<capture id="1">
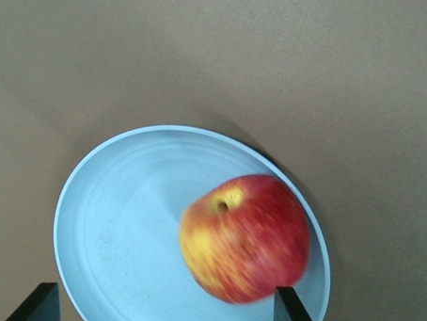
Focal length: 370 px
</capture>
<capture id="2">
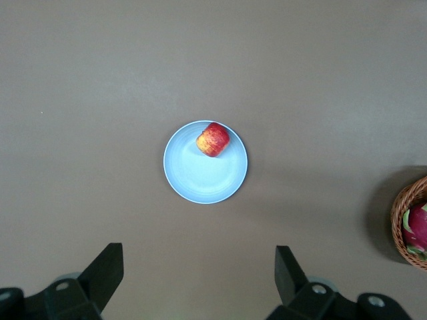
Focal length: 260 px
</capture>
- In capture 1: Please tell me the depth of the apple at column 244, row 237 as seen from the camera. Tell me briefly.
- Depth: 179 mm.
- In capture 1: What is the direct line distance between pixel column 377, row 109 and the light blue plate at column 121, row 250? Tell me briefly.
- Close to 204 mm.
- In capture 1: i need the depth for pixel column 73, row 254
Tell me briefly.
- Maybe 278 mm.
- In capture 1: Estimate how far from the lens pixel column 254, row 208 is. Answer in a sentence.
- Its depth is about 187 mm.
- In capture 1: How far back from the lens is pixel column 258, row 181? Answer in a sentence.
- It's about 210 mm away.
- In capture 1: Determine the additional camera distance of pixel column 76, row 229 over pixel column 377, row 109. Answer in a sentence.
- The gap is 54 mm.
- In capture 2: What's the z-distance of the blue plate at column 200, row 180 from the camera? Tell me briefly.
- 636 mm or so.
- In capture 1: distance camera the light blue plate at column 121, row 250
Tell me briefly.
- 280 mm, roughly.
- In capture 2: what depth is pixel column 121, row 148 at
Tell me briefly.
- Roughly 644 mm.
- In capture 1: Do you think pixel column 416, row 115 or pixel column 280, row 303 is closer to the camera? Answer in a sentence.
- That would be pixel column 280, row 303.
